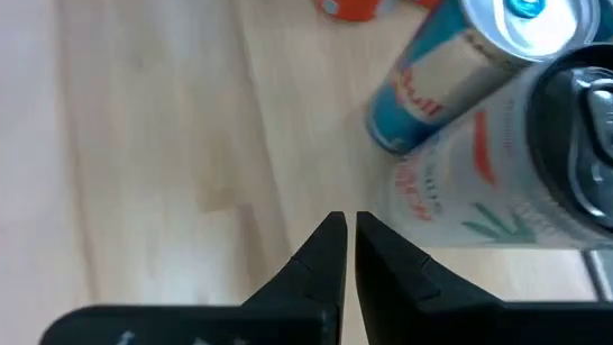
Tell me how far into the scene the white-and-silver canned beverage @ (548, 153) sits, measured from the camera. 9.8 cm, roughly.
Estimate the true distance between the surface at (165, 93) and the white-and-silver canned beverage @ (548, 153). Estimated: 26.6 cm.
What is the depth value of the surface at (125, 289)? Roughly 25.9 cm.
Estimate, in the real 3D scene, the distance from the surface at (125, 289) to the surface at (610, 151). Around 28.0 cm, point to point.
